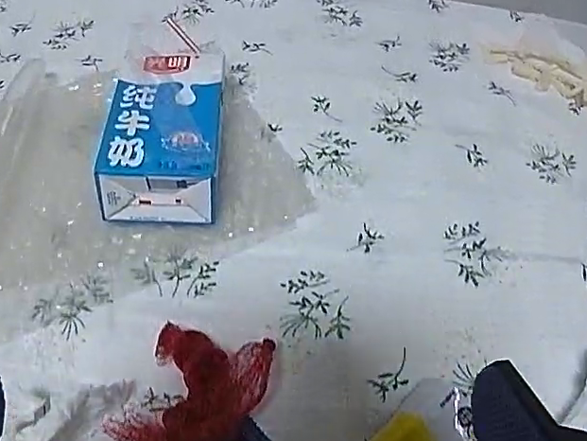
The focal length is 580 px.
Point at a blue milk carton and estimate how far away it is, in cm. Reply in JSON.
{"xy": [158, 149], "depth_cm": 30.5}
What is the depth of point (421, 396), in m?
0.262
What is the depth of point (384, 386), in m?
0.270
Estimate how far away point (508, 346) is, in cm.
27.9
